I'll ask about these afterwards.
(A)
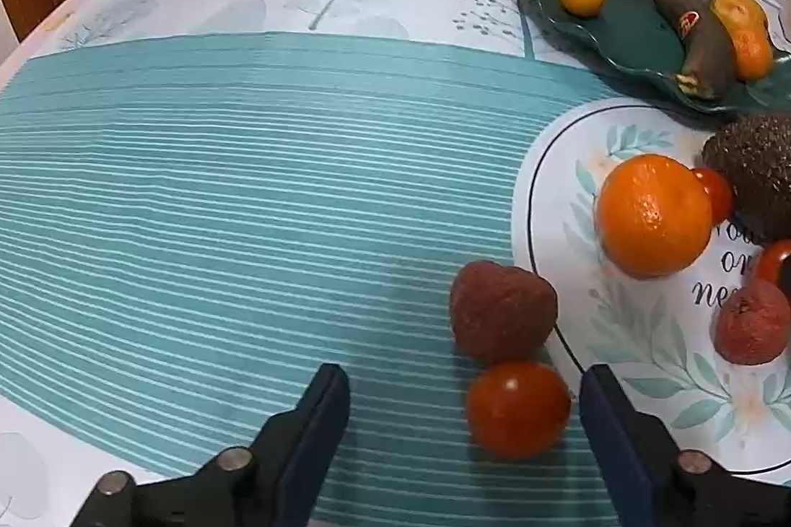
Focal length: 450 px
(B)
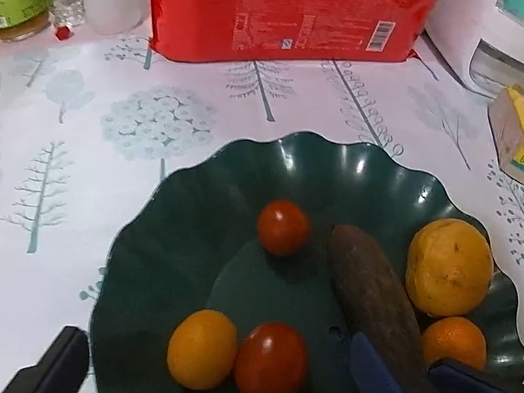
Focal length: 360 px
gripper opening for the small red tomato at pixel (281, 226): 29 mm
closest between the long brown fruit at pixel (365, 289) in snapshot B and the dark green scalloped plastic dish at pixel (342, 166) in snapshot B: the long brown fruit
